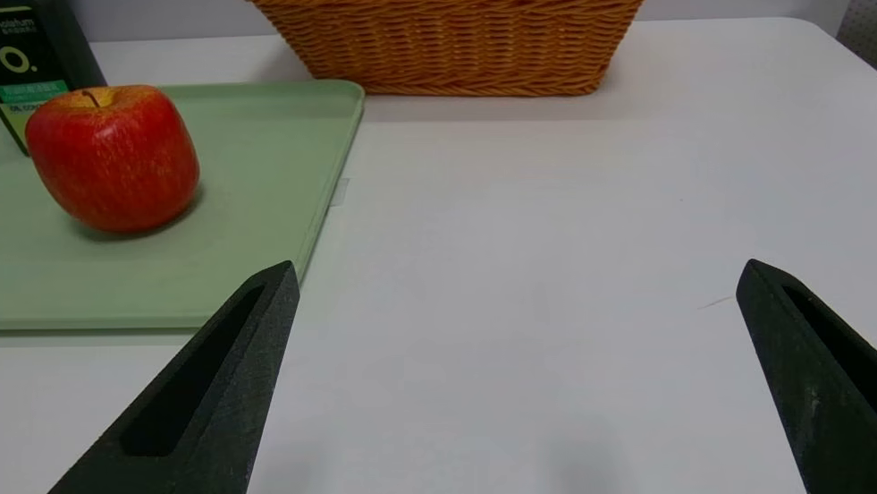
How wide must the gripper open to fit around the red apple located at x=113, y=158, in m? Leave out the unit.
0.08
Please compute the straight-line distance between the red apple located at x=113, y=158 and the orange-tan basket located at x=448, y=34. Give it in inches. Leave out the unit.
9
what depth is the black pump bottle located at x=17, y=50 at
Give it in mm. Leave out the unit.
352
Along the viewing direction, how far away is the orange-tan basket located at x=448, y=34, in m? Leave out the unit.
0.40
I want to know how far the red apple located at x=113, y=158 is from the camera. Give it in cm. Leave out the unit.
28
